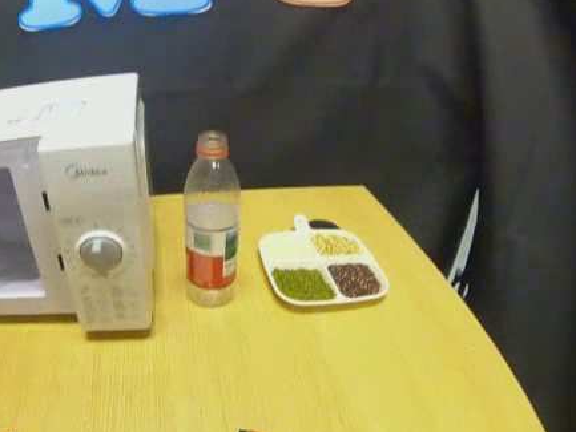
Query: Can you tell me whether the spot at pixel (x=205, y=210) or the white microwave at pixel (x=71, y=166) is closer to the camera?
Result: the white microwave at pixel (x=71, y=166)
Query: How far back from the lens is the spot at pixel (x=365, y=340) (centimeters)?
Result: roughly 45.6 centimeters
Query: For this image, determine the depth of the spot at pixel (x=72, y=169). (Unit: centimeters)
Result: roughly 30.2 centimeters
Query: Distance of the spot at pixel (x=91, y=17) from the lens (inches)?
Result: roughly 23.2 inches
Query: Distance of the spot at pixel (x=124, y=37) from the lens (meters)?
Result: roughly 0.626 meters
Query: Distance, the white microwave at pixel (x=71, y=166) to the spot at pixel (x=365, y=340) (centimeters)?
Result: roughly 36.2 centimeters
